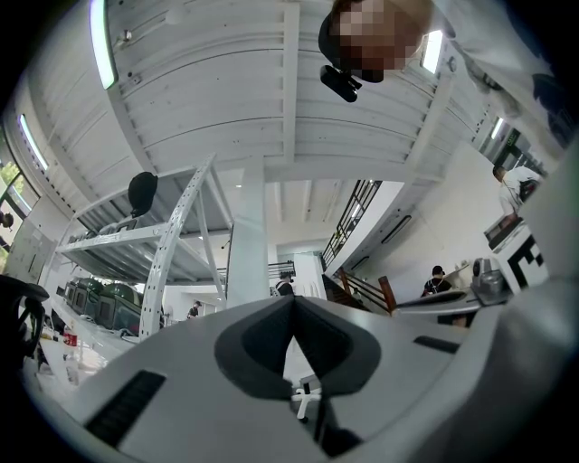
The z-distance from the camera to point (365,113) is 1.21 meters.
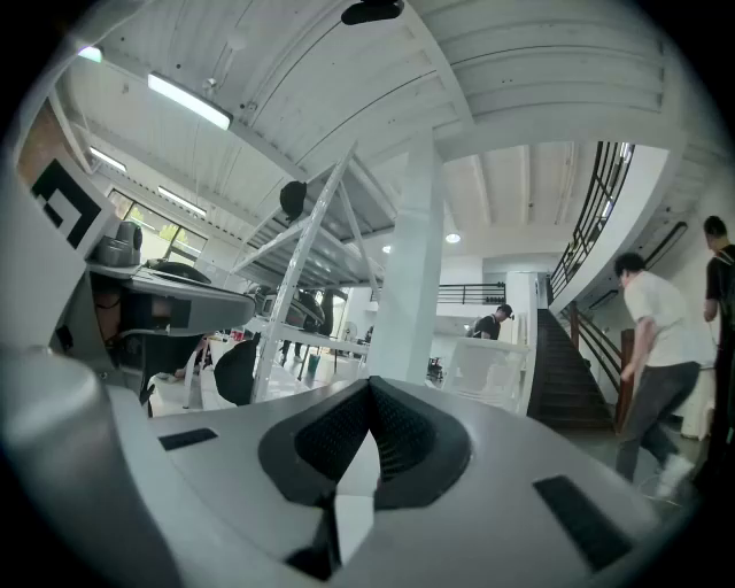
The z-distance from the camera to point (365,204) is 1.00 meters.
